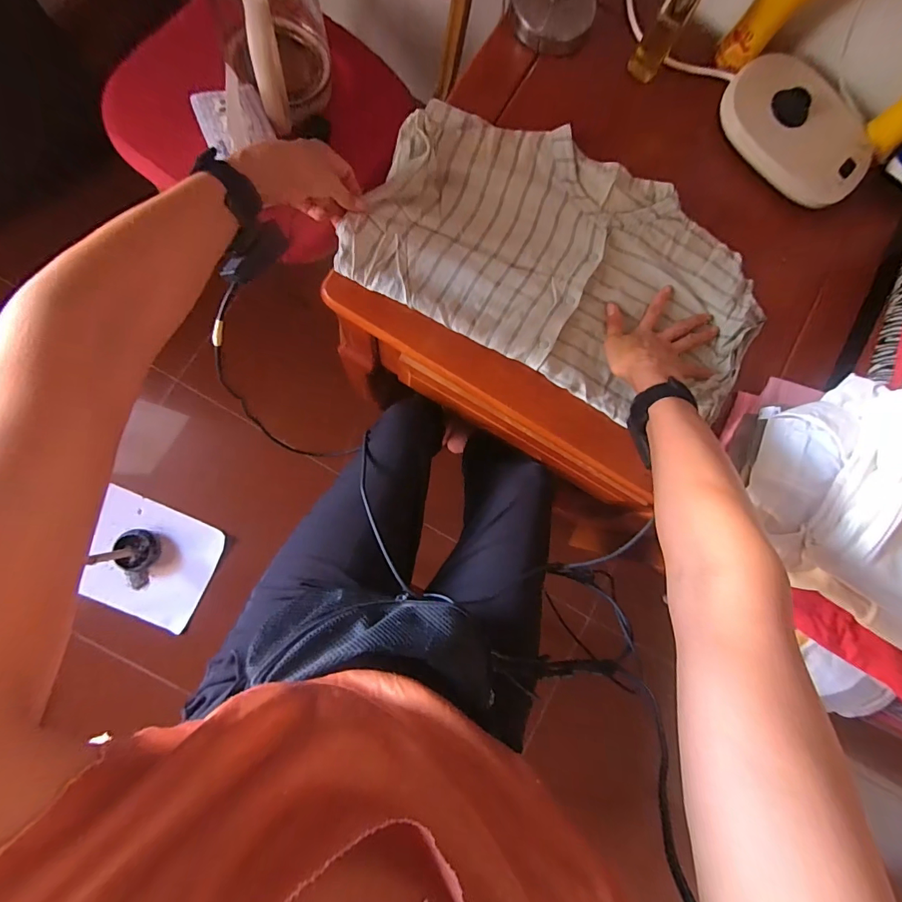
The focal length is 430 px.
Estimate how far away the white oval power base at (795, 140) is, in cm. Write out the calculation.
Edges: (737, 71), (855, 189)
Physical size ≈ 23.3 cm
Apparent size = √((855 - 737)² + (189 - 71)²) = 167 px
Distance = focal length × physical size / apparent size = 430 × 23.3 / 167 = 60.0 cm
